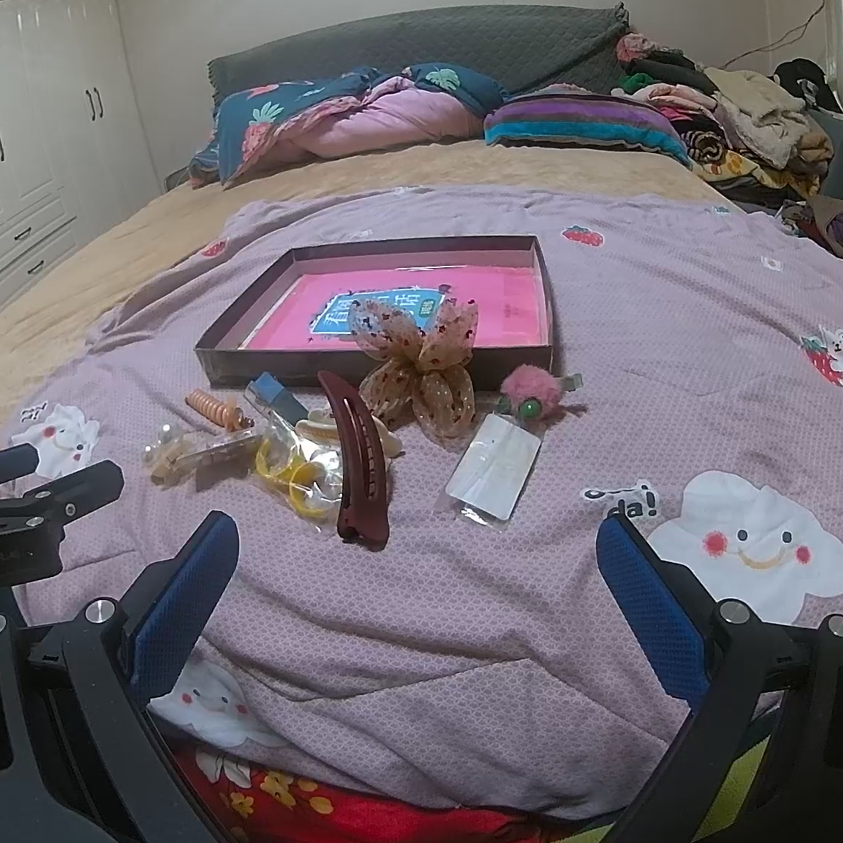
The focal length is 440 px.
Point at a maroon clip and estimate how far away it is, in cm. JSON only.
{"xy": [364, 521], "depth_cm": 23.9}
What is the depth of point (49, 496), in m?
0.120
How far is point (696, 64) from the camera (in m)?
1.289
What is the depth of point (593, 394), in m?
0.309
